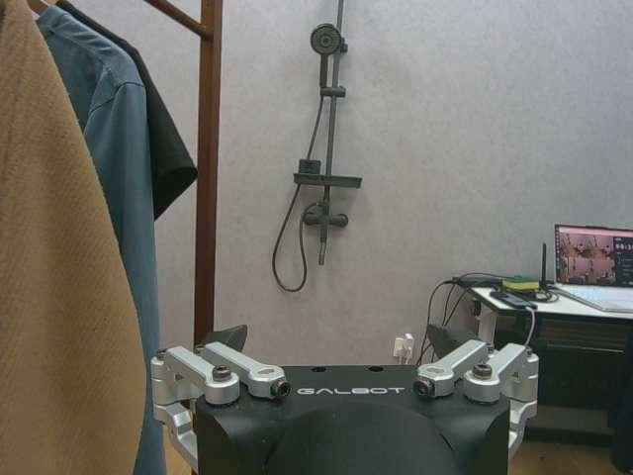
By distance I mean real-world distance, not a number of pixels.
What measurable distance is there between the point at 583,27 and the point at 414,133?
80.7 centimetres

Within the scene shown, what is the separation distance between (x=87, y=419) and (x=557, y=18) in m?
2.00

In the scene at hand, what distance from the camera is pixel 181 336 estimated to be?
1691mm

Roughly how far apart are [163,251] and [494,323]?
1427 mm

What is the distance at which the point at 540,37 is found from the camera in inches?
58.69

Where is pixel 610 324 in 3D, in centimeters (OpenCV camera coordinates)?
(93.8, 27.7, 110.8)

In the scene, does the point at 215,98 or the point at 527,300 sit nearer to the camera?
the point at 215,98

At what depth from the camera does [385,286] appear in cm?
162.5

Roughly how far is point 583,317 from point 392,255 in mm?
715

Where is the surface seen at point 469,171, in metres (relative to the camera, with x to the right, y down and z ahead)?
(0.695, -0.278, 1.560)

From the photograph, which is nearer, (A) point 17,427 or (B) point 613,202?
(A) point 17,427

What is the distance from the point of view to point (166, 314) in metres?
1.67

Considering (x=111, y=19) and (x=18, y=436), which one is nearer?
(x=18, y=436)

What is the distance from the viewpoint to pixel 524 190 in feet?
5.11

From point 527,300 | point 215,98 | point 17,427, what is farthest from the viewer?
point 527,300

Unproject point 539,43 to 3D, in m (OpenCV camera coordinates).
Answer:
(0.967, -0.811, 1.493)

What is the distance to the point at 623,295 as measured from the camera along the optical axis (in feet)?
4.24

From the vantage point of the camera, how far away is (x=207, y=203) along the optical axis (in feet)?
3.08

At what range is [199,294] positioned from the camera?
3.231 ft

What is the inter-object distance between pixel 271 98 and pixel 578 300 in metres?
1.42

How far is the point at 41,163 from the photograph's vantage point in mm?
307

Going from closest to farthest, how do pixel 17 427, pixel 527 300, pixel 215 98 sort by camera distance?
pixel 17 427 < pixel 215 98 < pixel 527 300

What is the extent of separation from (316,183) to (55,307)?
4.017 ft
